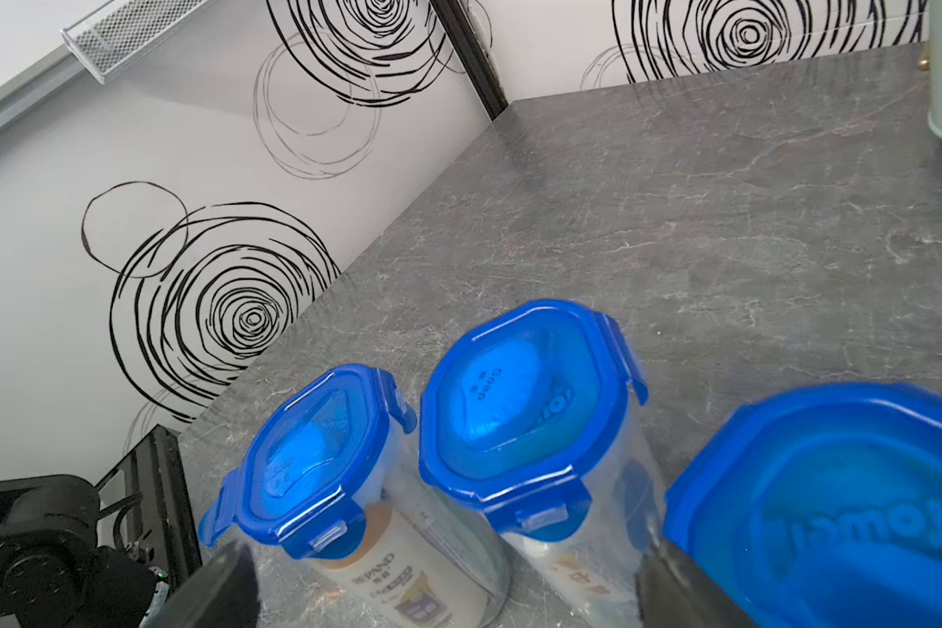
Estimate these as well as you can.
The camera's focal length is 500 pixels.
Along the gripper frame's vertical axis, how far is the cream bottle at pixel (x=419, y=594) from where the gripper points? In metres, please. Down: 0.162 metres
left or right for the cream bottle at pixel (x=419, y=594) Left
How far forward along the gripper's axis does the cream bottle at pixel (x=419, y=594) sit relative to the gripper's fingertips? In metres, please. Approximately 0.099 metres
